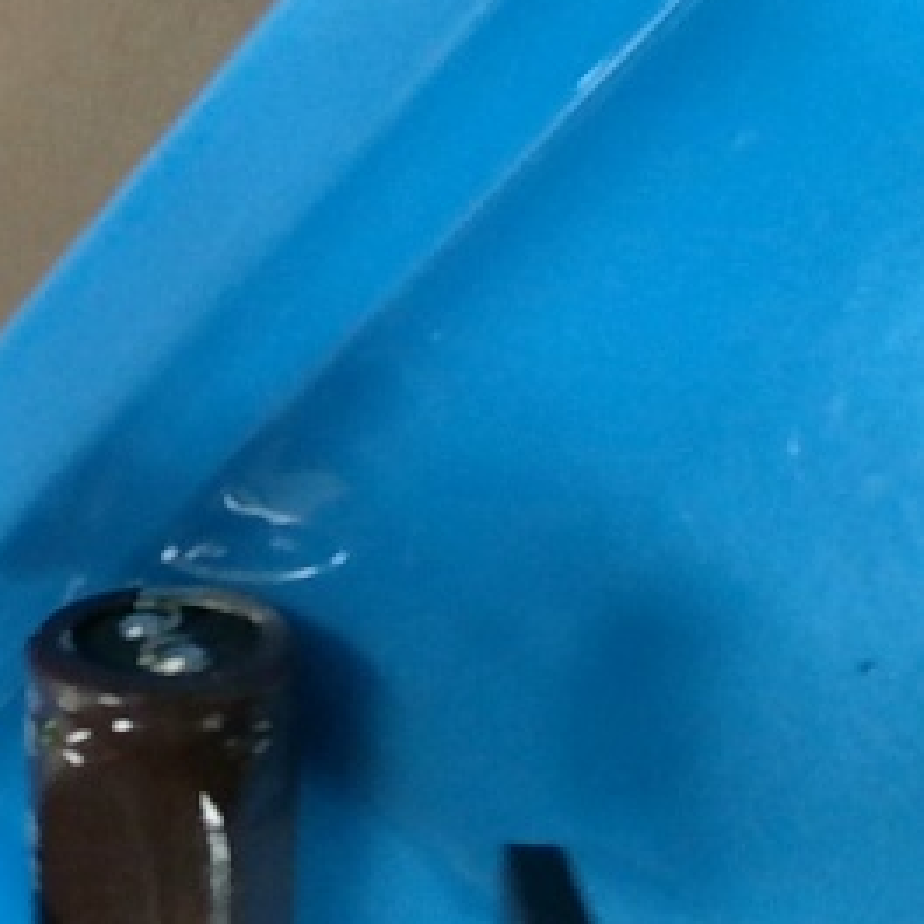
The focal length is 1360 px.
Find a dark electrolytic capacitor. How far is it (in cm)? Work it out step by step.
Position in the image: (155, 684)
Edge pixels: (37, 883), (293, 876)
Span in pixels = √((293 − 37)² + (883 − 876)²) = 256 px
Real span ≈ 2.6 cm
Depth = focal length × real span ÷ span in pixels = 1360 × 2.6 ÷ 256 = 13.8 cm
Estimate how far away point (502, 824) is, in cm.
15.8
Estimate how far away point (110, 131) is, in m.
0.152
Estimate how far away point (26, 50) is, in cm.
15.3
